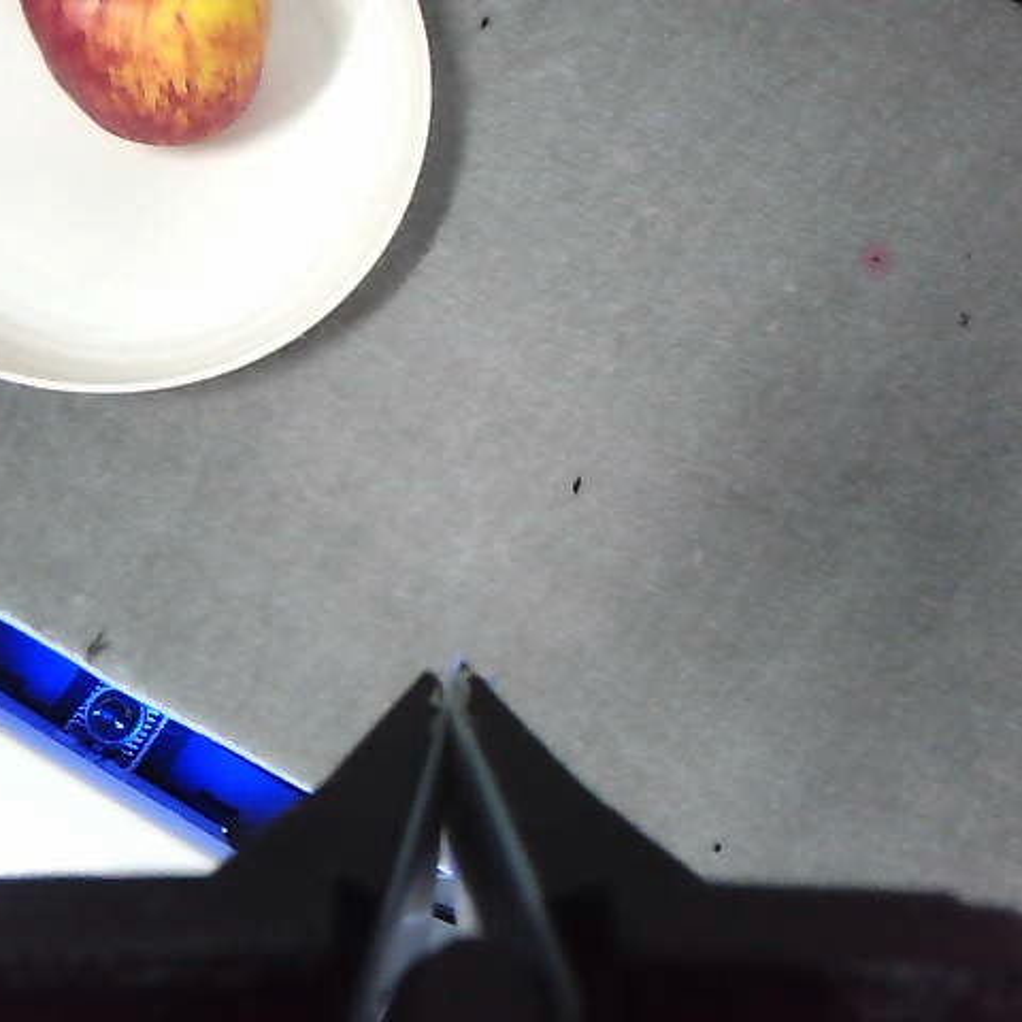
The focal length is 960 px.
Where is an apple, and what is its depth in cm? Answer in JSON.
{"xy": [160, 73], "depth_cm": 27.6}
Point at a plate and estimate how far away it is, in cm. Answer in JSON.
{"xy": [56, 254], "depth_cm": 31.6}
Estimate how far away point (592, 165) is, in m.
0.34
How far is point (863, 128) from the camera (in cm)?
34.3
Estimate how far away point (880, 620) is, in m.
0.32
